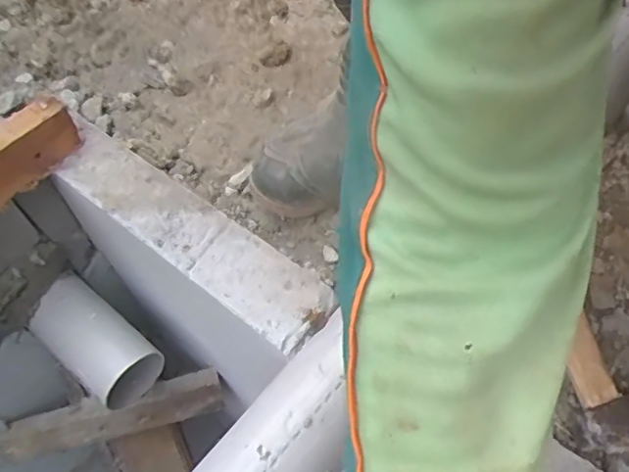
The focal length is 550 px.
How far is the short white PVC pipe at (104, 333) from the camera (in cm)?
69.2
